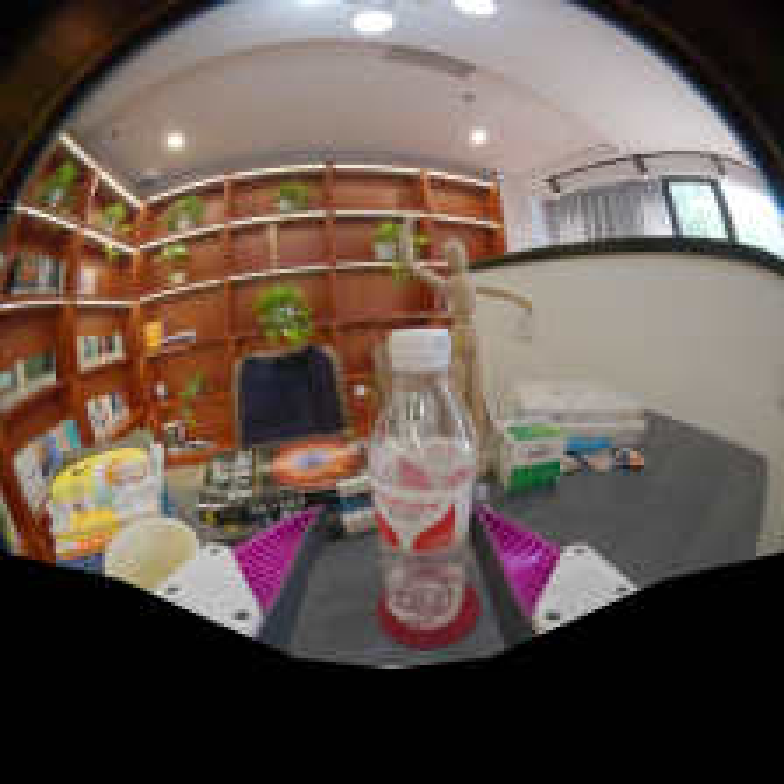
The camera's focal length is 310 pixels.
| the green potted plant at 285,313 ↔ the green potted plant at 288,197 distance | 89.9 cm. |
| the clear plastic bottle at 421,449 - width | 5.2 cm. |
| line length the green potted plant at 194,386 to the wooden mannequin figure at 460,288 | 230.7 cm. |
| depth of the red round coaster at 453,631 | 18.0 cm. |
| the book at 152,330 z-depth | 178.8 cm. |
